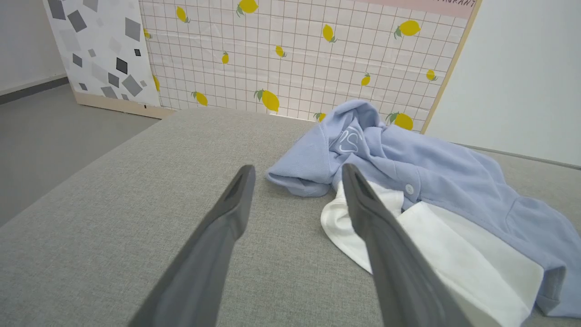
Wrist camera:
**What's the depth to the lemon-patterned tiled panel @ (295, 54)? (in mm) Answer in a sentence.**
From the lens, the lemon-patterned tiled panel @ (295, 54) is about 875 mm away.

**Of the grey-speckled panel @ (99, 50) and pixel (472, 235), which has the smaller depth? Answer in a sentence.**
Out of the grey-speckled panel @ (99, 50) and pixel (472, 235), closest to the camera is pixel (472, 235).

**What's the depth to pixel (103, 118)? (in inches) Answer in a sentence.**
The distance between the lens and pixel (103, 118) is 44.8 in.

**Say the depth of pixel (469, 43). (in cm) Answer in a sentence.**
In this image, the depth of pixel (469, 43) is roughly 86.4 cm.

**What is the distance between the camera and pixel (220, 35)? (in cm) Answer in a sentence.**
Pixel (220, 35) lies at roughly 88.3 cm from the camera.

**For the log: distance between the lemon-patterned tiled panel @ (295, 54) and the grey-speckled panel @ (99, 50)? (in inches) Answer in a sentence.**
The segment joining the lemon-patterned tiled panel @ (295, 54) and the grey-speckled panel @ (99, 50) has a length of 36.7 in.

